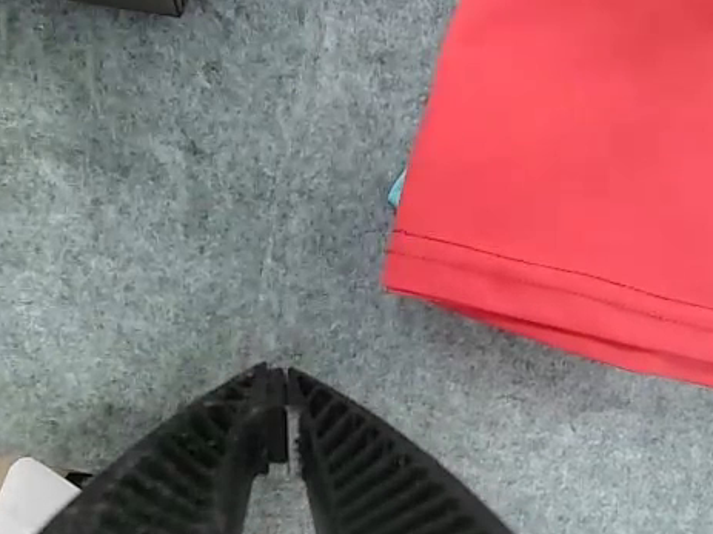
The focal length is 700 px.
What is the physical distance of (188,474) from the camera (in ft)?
0.336

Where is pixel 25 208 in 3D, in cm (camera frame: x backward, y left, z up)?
(-23.4, 11.2, 2.0)

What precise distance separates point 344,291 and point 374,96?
0.075 meters

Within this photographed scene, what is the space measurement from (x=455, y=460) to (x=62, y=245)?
0.178 m

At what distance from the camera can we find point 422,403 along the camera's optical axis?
0.287 meters

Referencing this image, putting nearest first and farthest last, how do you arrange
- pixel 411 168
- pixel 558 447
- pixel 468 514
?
pixel 468 514 → pixel 411 168 → pixel 558 447

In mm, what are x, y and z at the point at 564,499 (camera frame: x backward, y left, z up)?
(-315, -94, -105)

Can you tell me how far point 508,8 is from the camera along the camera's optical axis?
0.720ft

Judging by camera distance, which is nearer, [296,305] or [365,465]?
[365,465]

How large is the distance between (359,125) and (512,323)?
0.094 metres

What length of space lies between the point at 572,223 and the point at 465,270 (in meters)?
0.037

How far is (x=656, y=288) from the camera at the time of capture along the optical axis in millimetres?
231

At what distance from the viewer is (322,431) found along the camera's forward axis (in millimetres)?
119

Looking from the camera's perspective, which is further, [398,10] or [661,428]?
[661,428]

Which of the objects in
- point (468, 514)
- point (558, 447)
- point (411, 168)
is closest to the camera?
point (468, 514)

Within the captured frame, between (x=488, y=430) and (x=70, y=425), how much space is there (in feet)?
0.552

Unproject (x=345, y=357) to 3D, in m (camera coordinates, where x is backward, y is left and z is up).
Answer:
(-0.274, 0.004, -0.036)

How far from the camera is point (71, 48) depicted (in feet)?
0.763

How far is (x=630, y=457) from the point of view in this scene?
0.325 metres

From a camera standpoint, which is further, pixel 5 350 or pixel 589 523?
pixel 589 523

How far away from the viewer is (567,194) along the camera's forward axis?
22.4 cm

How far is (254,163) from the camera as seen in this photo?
0.255 m

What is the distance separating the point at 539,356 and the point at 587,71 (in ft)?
0.416
